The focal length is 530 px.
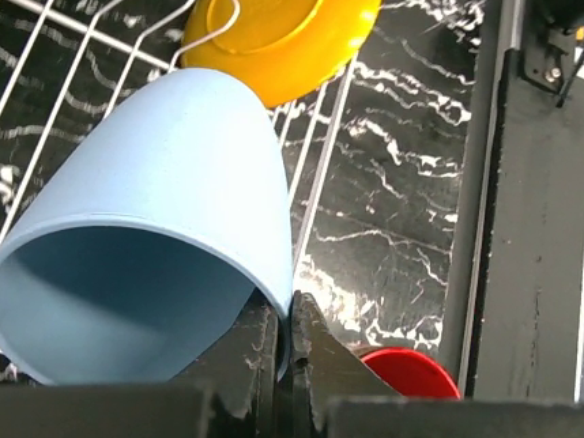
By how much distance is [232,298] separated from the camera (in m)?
0.180

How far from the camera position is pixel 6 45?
366mm

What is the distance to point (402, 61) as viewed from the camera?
1.633ft

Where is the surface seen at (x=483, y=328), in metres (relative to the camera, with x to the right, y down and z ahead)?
(0.175, 0.100, 0.477)

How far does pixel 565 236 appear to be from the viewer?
0.535 meters

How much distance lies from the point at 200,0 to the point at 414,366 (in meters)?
0.290

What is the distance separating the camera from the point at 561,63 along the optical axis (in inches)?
22.42

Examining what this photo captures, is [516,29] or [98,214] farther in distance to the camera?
[516,29]

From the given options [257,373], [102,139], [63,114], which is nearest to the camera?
[257,373]

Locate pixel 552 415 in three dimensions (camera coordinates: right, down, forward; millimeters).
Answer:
(17, 13, 33)

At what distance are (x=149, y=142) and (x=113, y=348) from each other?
2.72 inches

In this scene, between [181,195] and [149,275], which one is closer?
[181,195]

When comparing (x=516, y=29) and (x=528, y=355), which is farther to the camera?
(x=516, y=29)

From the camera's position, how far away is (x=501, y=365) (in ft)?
1.561

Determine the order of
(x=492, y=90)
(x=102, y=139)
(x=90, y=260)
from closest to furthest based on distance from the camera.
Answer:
(x=102, y=139) < (x=90, y=260) < (x=492, y=90)

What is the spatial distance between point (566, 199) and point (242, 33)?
388 mm

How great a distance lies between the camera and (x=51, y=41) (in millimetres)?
378

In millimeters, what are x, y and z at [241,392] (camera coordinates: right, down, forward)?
(-7, 25, 77)

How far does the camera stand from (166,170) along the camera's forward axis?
130 mm

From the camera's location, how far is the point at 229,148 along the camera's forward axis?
0.150 meters

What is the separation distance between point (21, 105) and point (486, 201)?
40.6cm

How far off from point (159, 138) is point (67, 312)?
0.062m

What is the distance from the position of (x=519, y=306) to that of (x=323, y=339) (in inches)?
17.65
